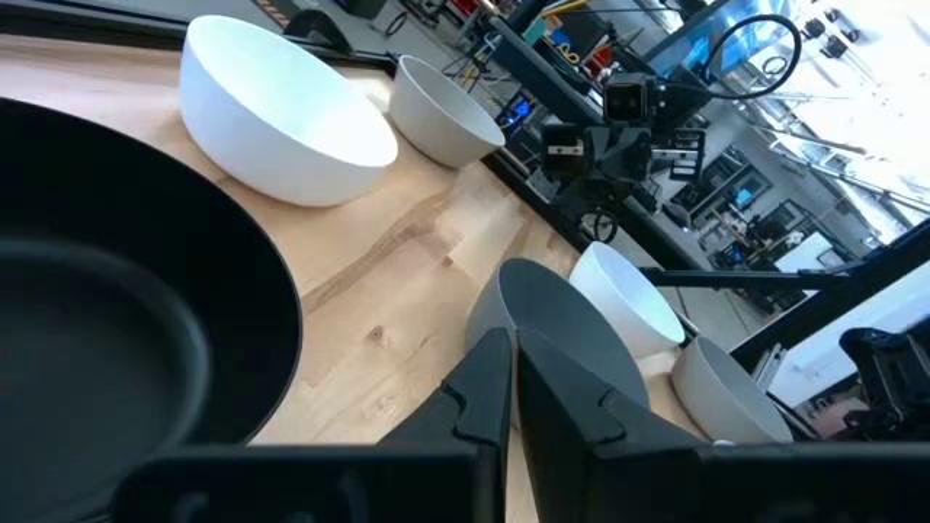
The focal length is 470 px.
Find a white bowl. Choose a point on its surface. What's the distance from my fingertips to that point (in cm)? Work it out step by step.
Where the fingertips would meet: at (513, 348), depth ≈ 11.0 cm
White bowl: at (438, 132), depth ≈ 51.9 cm
Forward = object depth - fingertip depth = 51.9 - 11.0 = 40.9 cm
Right of the fingertips ≈ -4.5 cm
Down from the fingertips ≈ -16.6 cm
Straight-line distance = sqrt(forward^2 + right^2 + down^2) = sqrt(40.9^2 + (-4.5)^2 + (-16.6)^2) = 44.4 cm
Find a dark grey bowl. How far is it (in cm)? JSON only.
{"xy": [528, 298], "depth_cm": 36.4}
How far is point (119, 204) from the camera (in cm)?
21.2
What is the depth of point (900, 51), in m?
2.623
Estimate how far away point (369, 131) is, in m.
0.408
